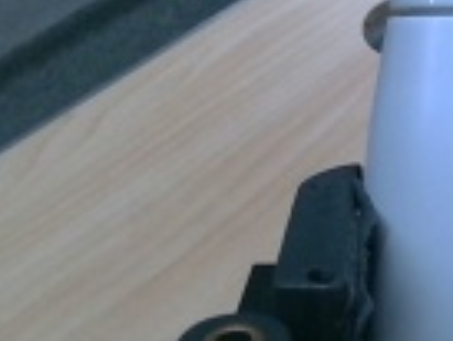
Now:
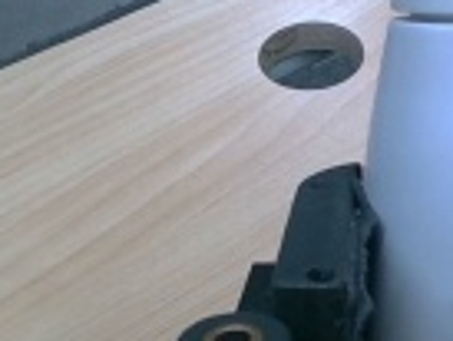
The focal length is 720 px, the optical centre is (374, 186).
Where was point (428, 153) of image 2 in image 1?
moved
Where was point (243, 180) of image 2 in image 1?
[363, 137]
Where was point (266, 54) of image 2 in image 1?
[366, 26]
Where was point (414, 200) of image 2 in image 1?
moved
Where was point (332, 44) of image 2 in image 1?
hidden
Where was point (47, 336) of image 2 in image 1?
[238, 263]
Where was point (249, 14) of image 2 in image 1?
out of view
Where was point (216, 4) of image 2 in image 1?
out of view
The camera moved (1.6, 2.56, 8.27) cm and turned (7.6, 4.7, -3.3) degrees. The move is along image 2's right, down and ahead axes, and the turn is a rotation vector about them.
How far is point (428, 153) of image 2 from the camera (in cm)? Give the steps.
In image 1: it moved, so can't triangulate
Depth by eye ≈ 8.9 cm
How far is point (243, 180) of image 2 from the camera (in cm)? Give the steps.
In image 1: (363, 137)
Lens distortion: small
With the camera's turn undone = (363, 137) rotated by (-7.6, -4.7, 3.3) degrees = (304, 230)
Disparity in x = 304 − 243 = 61 px
Pixels from centre = 304 − 374 = -70 px
Depth = (focal length × move right − pixels from centre × move ahead) ÷ disparity = (720 × 1.6 − (-70) × 8.27) ÷ 61 = (1152 − (-578.9)) ÷ 61 = 1730.9 ÷ 61 = 28.4 cm
